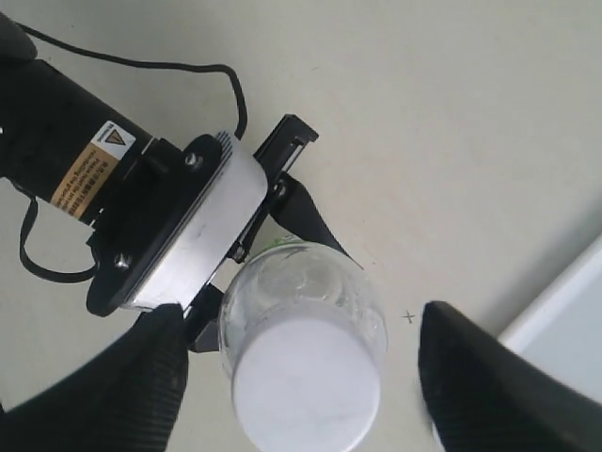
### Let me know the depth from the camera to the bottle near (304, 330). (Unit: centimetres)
approximately 12.2 centimetres

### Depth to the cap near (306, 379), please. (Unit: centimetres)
approximately 12.1 centimetres

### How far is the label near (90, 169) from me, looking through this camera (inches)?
approximately 8.1 inches

